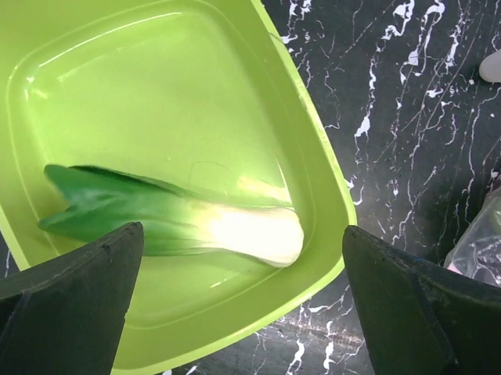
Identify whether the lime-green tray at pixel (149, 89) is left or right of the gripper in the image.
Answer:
Left
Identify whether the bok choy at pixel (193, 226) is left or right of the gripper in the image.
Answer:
Left
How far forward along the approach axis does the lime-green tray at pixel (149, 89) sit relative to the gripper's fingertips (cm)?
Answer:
Around 23.9 centimeters
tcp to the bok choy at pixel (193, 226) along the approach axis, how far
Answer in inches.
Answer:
Around 3.7 inches
